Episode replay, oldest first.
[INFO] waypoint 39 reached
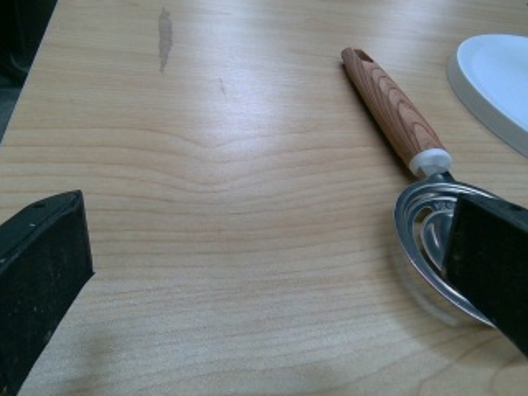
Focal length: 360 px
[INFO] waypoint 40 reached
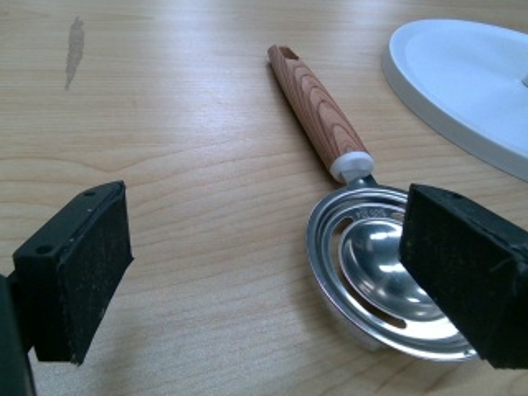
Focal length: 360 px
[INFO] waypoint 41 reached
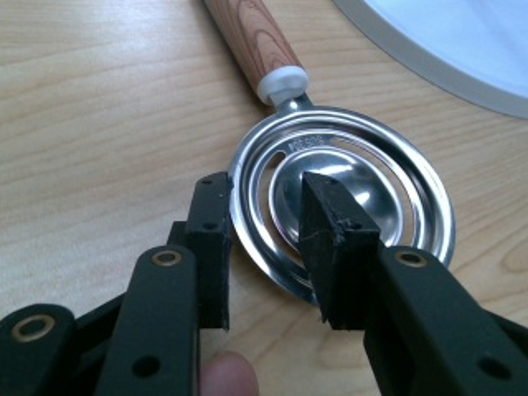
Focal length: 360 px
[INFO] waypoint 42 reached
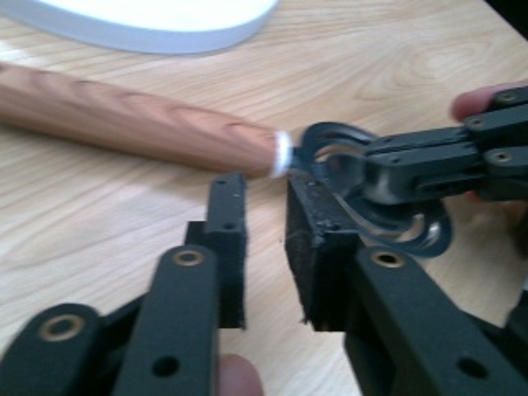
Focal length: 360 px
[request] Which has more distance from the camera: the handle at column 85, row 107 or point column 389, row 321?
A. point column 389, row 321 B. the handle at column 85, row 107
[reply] B
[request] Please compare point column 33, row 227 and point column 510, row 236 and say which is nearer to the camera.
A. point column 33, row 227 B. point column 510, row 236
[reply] A
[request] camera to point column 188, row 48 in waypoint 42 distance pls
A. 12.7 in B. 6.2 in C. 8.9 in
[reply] B
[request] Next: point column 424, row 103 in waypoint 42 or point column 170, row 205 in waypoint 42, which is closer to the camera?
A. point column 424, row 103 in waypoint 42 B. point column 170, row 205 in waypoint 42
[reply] B
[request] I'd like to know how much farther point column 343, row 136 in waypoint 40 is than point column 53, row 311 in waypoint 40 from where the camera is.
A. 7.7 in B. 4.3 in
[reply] B
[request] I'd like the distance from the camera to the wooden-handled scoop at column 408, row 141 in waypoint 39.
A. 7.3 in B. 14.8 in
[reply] A
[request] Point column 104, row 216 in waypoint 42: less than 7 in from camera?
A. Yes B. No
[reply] A
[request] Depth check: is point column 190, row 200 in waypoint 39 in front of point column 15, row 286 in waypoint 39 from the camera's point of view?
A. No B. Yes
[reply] A
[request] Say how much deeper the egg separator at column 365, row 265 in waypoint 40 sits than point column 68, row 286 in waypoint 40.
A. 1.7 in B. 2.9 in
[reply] B
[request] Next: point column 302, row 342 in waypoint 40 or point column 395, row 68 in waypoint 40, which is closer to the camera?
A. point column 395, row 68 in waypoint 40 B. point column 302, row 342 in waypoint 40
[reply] B
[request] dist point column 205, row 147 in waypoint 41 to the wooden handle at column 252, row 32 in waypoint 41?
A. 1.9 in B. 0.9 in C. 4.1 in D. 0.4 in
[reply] A
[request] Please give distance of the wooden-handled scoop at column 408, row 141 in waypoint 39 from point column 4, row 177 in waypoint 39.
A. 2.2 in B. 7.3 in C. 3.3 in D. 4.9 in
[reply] B
